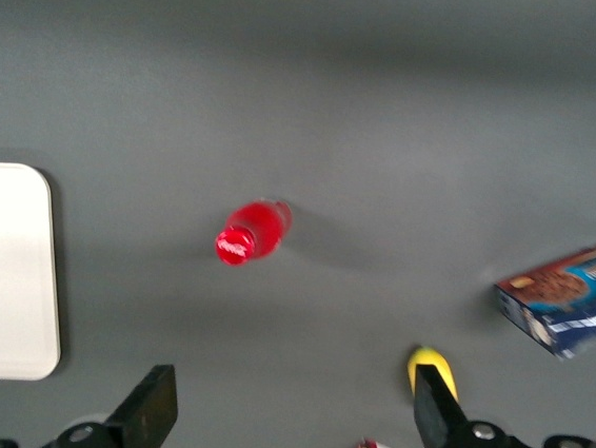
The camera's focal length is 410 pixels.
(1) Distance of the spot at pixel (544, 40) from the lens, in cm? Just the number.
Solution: 44.6
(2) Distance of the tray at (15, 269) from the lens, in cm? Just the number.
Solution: 50.8
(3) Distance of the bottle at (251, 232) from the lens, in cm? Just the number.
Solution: 32.3
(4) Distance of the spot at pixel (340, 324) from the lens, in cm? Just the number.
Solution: 49.8
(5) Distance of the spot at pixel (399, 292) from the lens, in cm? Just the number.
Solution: 49.0
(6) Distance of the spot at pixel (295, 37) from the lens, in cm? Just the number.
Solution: 45.9
